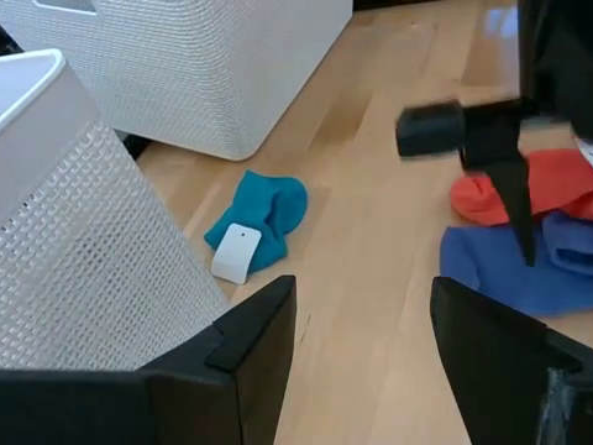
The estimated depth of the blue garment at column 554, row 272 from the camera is 25.3 centimetres.
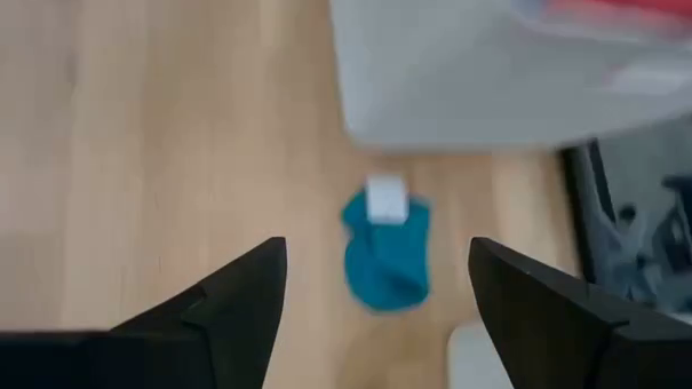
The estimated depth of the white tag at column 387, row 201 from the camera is 34.4 centimetres.
